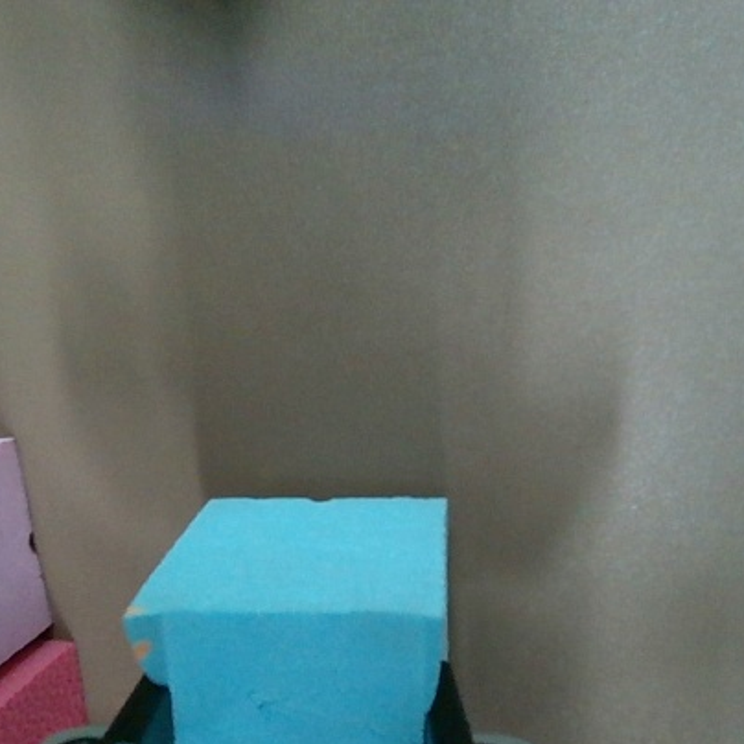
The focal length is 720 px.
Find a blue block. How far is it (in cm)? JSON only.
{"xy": [290, 621], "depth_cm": 12.8}
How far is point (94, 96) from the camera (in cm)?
18.1
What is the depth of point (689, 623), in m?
0.177
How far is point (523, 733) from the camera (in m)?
0.196
